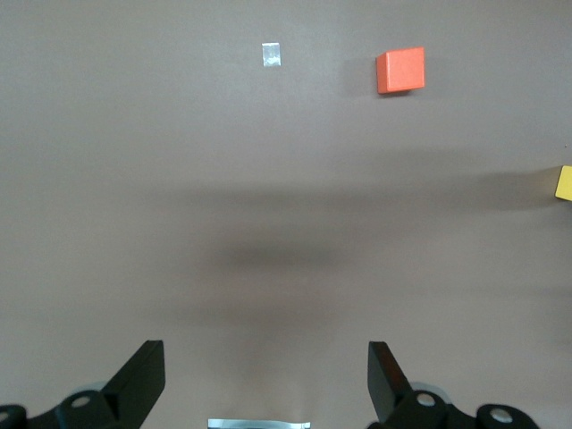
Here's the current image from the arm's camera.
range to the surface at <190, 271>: 569 mm
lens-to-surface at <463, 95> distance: 500 mm
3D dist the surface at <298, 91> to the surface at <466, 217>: 330 mm
